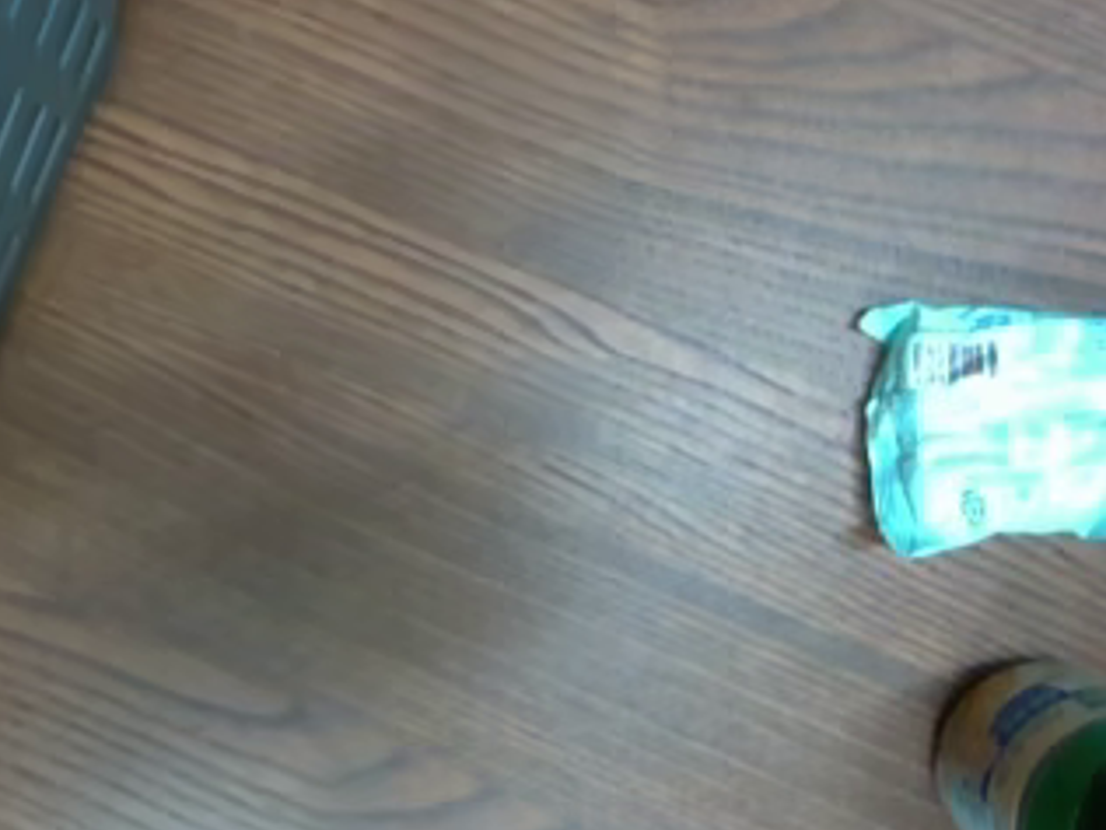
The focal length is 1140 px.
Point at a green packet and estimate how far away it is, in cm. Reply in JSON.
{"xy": [1058, 422], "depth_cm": 33.8}
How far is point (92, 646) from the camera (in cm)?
39.2
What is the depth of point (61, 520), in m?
0.391
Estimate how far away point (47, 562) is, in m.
0.392
